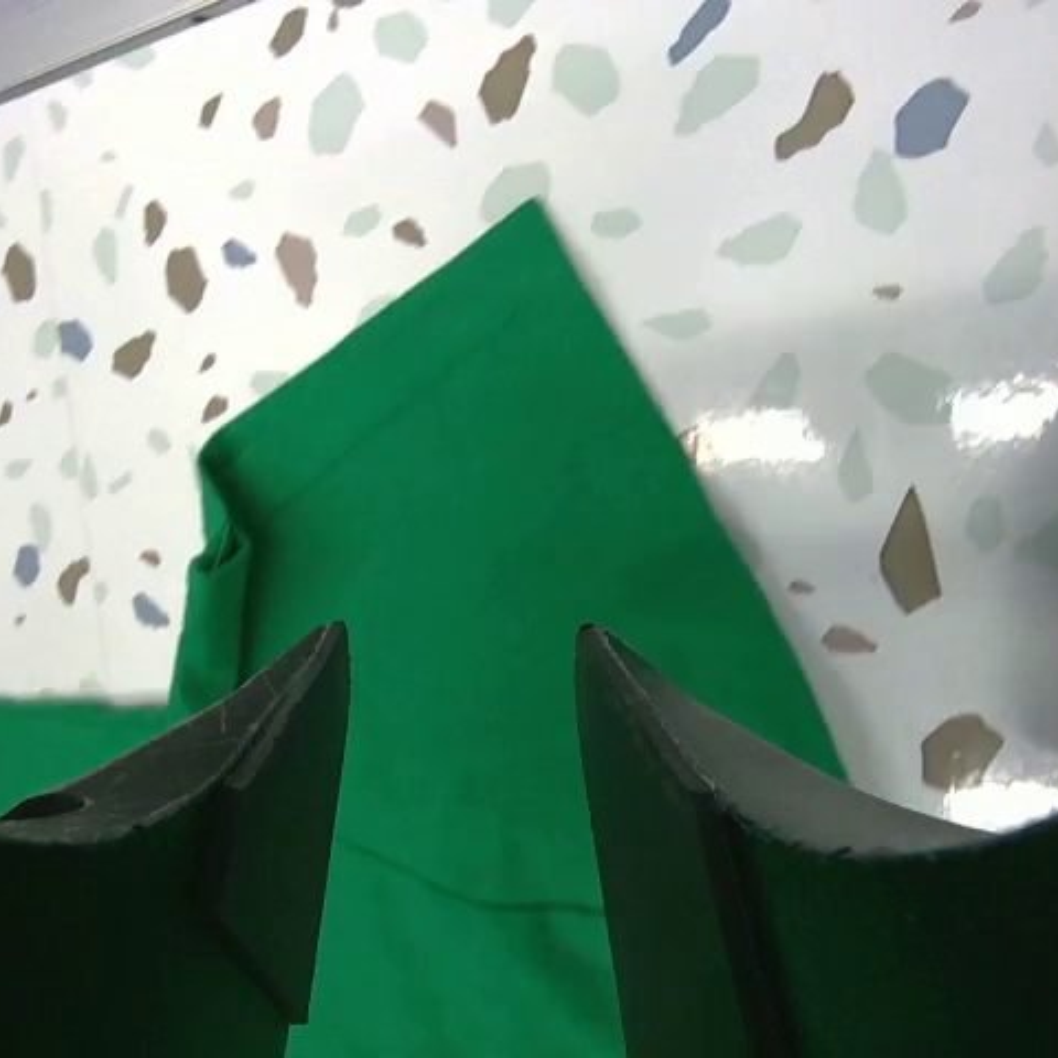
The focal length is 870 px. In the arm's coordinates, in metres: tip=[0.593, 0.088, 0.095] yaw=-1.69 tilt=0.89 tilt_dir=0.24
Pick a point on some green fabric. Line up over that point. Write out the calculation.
Green fabric: at (466, 486)
Where the gripper would land: (584, 596)
Error right in the image ≈ -0.032 m
Error up in the image ≈ 0.028 m
Image right, in the arm's axes = (cos(yaw), sin(yaw)) = (cos(-1.69), sin(-1.69)) = (-0.119, -0.993)
Image up, in the arm's axes = (-sin(yaw), cos(yaw)) = (0.993, -0.119)
Move = error right × image right + error up × image up = -0.032 × (-0.119, -0.993) + 0.028 × (0.993, -0.119) = (0.032, 0.028) m
Target = tip + move = (0.593, 0.088) + (0.032, 0.028) = (0.625, 0.116) m
Distance to move = √(0.032² + 0.028²) = 0.043 m
Lined up already (within 0.02 m)? 0.043 ≥ 0.02, so no
